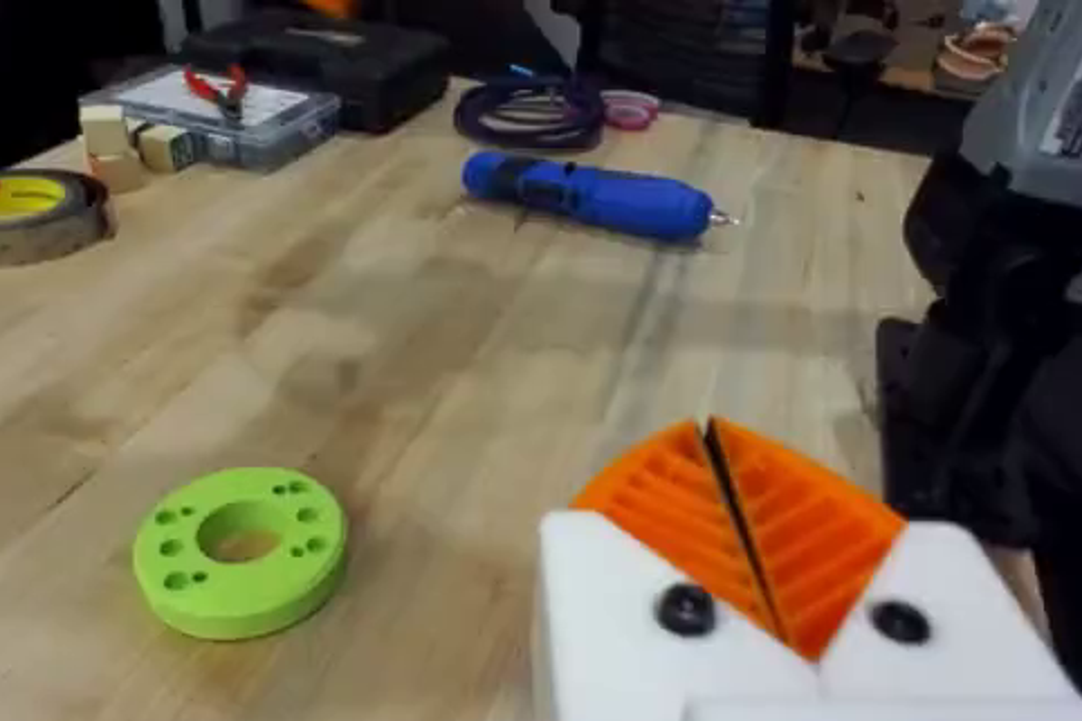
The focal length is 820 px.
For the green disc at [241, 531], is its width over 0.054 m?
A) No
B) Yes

B

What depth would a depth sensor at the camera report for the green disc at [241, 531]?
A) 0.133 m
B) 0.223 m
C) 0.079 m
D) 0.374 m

D

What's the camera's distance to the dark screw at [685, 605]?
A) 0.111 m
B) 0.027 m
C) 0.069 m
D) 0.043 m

A

